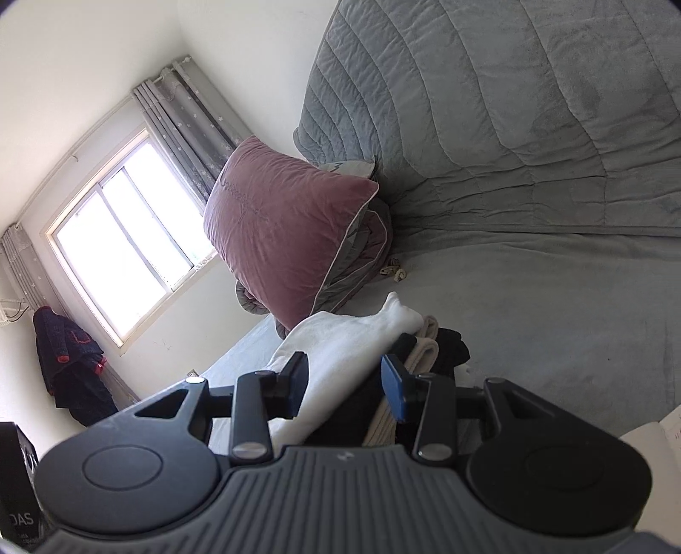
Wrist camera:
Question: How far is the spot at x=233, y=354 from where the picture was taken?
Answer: 1.31 m

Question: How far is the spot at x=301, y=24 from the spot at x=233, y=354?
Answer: 1.36 m

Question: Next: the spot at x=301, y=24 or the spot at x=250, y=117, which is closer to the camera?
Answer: The spot at x=301, y=24

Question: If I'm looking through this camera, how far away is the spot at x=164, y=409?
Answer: 0.07 m

